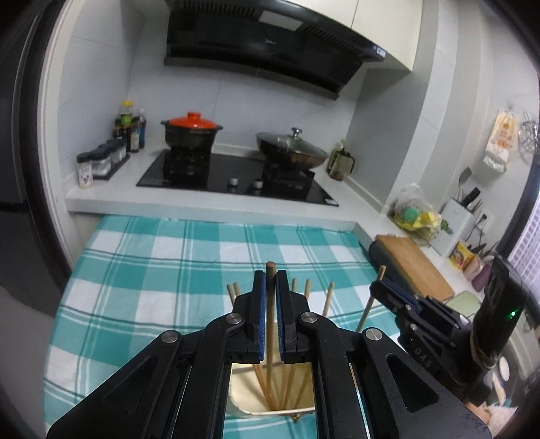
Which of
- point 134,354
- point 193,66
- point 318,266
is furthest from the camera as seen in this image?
point 193,66

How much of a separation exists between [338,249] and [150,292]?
0.55 m

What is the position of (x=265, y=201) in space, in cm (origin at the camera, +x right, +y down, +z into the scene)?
(-0.8, -7.1, 67.7)

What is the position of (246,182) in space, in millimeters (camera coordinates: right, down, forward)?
(-81, -149, 752)

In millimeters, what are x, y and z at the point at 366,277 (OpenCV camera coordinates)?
(292, 161, 559)

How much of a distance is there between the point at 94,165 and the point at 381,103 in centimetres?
127.1

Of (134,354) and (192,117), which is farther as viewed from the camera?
(192,117)

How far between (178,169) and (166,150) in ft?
0.96

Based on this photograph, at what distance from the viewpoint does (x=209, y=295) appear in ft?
1.30

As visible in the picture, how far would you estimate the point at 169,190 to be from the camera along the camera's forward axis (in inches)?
23.04

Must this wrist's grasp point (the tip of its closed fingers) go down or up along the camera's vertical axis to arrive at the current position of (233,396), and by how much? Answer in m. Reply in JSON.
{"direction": "down", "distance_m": 0.231}

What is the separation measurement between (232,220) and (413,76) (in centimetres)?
101.5

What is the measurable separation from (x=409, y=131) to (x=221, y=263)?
898 millimetres

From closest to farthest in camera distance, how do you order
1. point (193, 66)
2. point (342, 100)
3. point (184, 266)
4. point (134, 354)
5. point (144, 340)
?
1. point (134, 354)
2. point (144, 340)
3. point (184, 266)
4. point (193, 66)
5. point (342, 100)

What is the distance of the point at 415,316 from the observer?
117mm

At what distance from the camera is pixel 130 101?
2.335 ft

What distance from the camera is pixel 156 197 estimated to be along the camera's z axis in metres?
0.54

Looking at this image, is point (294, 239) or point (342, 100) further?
point (342, 100)

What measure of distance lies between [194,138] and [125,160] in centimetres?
32.9

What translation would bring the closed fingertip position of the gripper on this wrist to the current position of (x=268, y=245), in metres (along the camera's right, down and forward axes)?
(0.001, 0.026, 0.449)

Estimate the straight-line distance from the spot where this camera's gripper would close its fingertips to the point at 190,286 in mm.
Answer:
328

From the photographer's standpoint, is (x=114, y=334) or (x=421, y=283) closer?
(x=114, y=334)

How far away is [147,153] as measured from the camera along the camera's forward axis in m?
0.81

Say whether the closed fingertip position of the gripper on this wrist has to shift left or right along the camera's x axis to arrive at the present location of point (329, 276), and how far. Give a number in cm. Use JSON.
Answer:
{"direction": "right", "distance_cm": 16.4}

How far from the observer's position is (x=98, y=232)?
1.389ft

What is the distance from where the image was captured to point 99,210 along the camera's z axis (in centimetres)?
46.9

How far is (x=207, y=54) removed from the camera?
25.42 inches
